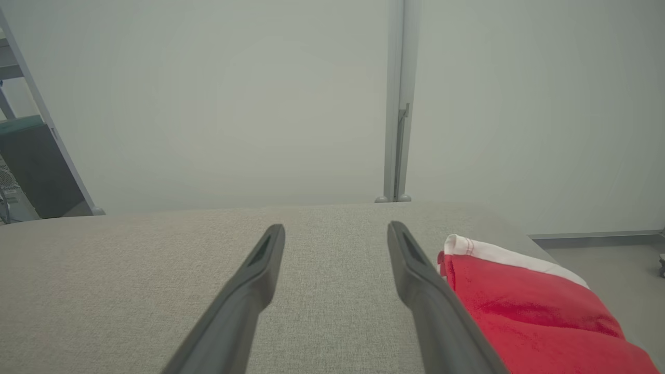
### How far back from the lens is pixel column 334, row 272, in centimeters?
Roughly 29.9 cm.

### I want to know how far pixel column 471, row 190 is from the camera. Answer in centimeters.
Looks like 76.4 cm.

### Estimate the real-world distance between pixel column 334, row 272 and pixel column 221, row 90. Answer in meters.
The distance is about 0.596 m.

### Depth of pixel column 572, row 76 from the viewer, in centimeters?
Roughly 61.0 cm.

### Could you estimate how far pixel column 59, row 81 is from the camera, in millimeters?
Maybe 658 mm.

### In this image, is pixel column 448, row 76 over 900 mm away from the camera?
no

